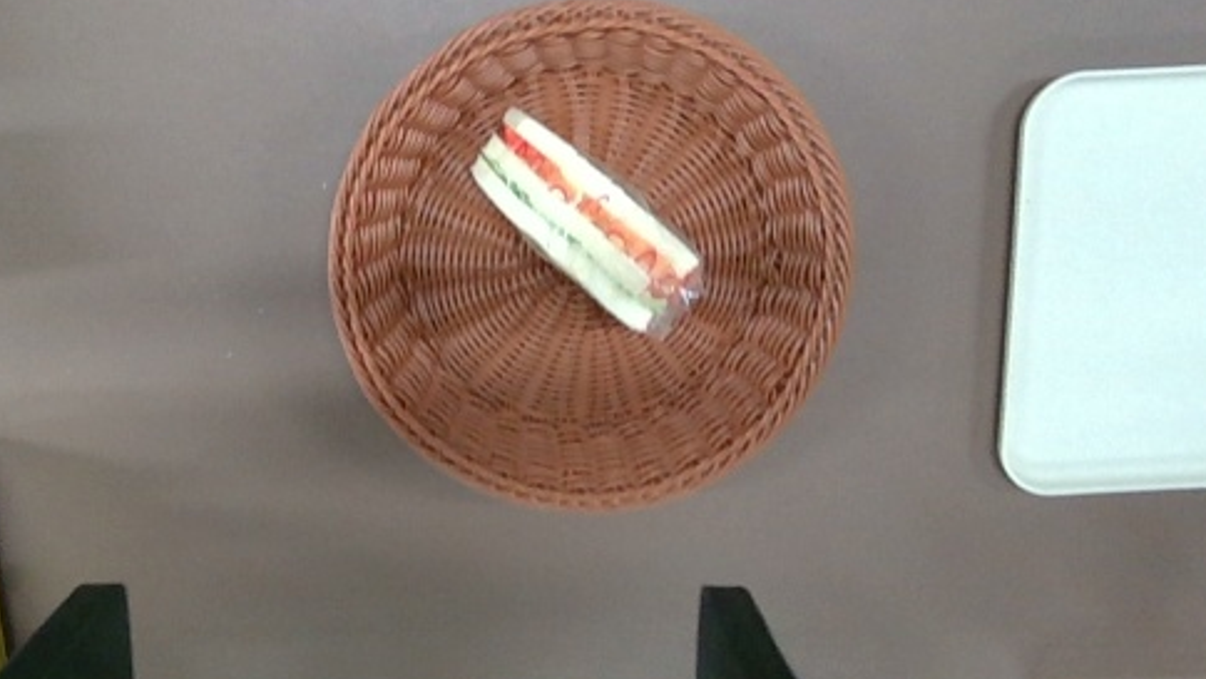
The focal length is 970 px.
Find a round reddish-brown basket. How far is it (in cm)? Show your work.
Pixel: (438, 354)
Opposite edges: (329, 254), (849, 254)
Apparent span = 849 - 329 = 520 px
Real span ~ 29.3 cm
Distance = focal length * real span / apparent span = 970 * 29.3 / 520 = 54.7 cm
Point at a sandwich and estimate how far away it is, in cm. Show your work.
Pixel: (583, 225)
Opposite edges: (550, 262), (619, 184)
Apparent span = sqrt((619 - 550)**2 + (262 - 184)**2) = 104 px
Real span ~ 5.4 cm
Distance = focal length * real span / apparent span = 970 * 5.4 / 104 = 50.4 cm
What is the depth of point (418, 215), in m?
0.580
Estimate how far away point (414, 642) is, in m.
0.658
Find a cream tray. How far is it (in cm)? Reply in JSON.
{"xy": [1157, 279], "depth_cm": 59.4}
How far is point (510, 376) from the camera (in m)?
0.602
